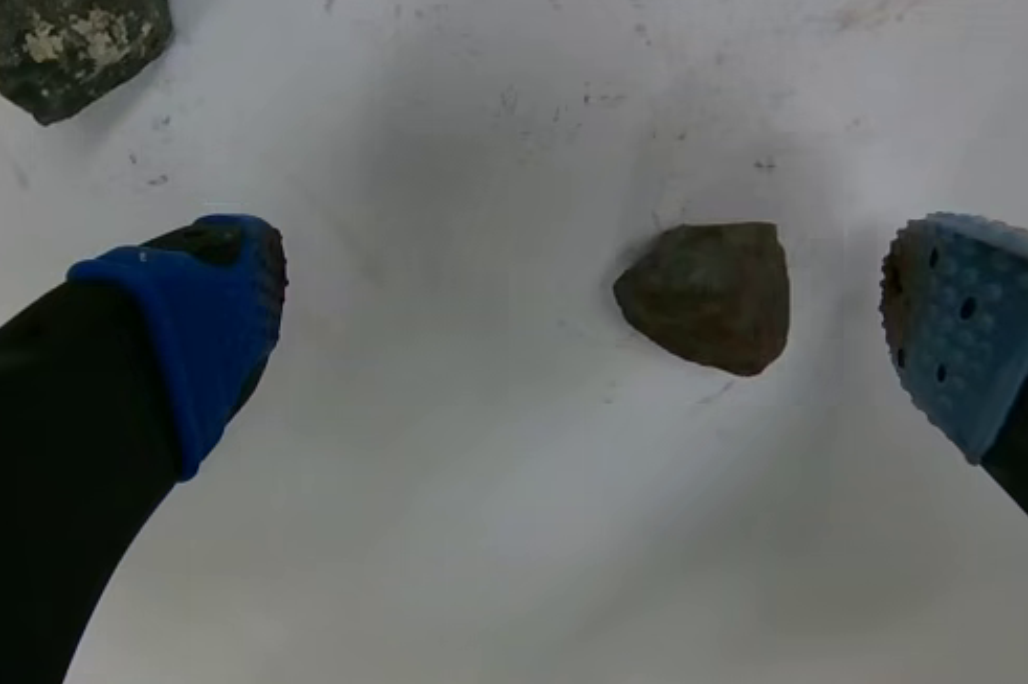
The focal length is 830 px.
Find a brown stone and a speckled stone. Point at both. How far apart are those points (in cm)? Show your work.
Brown stone: at (702, 298), depth: about 11.1 cm
Speckled stone: at (72, 11), depth: about 10.3 cm
Offset across the image: about 8.9 cm
Depth offset = 11.1 - 10.3 = 0.8 cm
Distance = sqrt(offset across the image^2 + depth offset^2) = sqrt(8.9^2 + 0.8^2) = 8.9 cm
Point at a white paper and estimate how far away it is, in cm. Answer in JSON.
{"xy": [530, 576], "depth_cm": 16.0}
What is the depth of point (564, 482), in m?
0.15
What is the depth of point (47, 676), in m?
0.07
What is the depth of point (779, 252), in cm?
12.1
